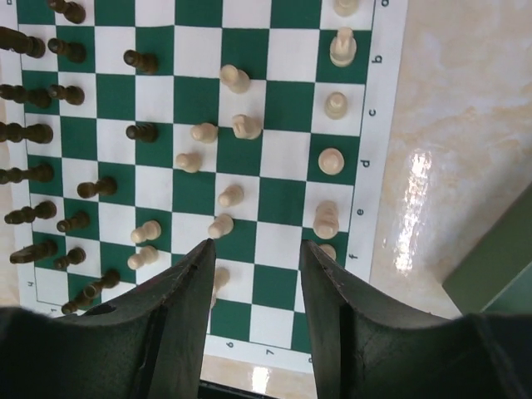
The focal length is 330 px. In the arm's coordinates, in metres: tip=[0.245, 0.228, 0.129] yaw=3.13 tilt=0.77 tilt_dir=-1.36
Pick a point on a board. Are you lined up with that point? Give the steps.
Board: at (274, 39)
Going straight down, the gripper lands at: (289, 210)
Error right in the image ≈ -0.012 m
Error up in the image ≈ 0.129 m
Image right, in the arm's axes = (cos(yaw), sin(yaw)) = (cos(3.13), sin(3.13)) = (-1.000, 0.012)
Image up, in the arm's axes = (-sin(yaw), cos(yaw)) = (-0.012, -1.000)
Move = error right × image right + error up × image up = -0.012 × (-1.000, 0.012) + 0.129 × (-0.012, -1.000) = (0.010, -0.129) m
Goal = tip + move = (0.245, 0.228) + (0.010, -0.129) = (0.255, 0.099) m
Length of the move = √(0.010² + (-0.129)²) = 0.129 m
Lined up (within 0.02 m)? 0.129 ≥ 0.02, so no
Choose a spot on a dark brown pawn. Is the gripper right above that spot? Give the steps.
Dark brown pawn: at (145, 62)
Going straight down, the gripper lands at: (289, 210)
Error right in the image ≈ -0.110 m
Error up in the image ≈ 0.113 m
Image right, in the arm's axes = (cos(yaw), sin(yaw)) = (cos(3.13), sin(3.13)) = (-1.000, 0.012)
Image up, in the arm's axes = (-sin(yaw), cos(yaw)) = (-0.012, -1.000)
Move = error right × image right + error up × image up = -0.110 × (-1.000, 0.012) + 0.113 × (-0.012, -1.000) = (0.109, -0.114) m
Goal = tip + move = (0.245, 0.228) + (0.109, -0.114) = (0.354, 0.114) m
Length of the move = √(0.109² + (-0.114)²) = 0.158 m
Lined up (within 0.02 m)? 0.158 ≥ 0.02, so no
